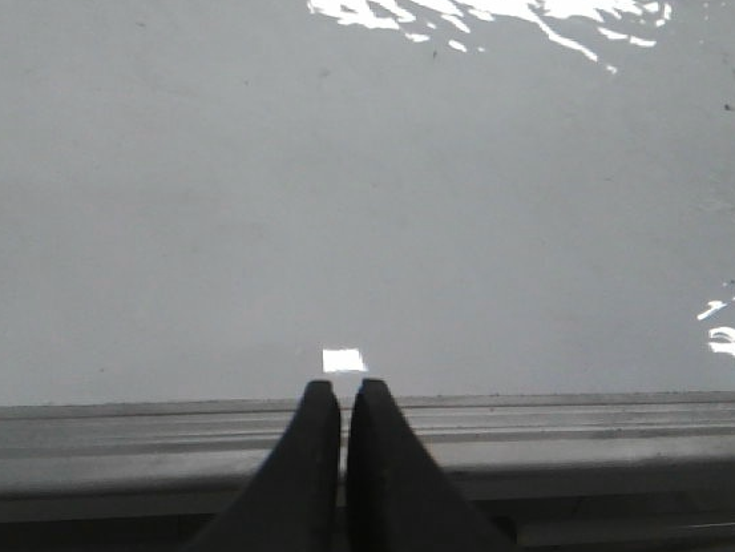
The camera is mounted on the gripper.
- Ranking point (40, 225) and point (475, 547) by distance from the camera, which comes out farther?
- Point (40, 225) sits farther back.
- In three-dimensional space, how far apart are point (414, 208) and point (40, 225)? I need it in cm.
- 9.7 cm or so.
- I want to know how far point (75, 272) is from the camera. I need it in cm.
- Roughly 16.4 cm from the viewpoint.
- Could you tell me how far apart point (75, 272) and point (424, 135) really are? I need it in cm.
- Roughly 9.9 cm in a straight line.
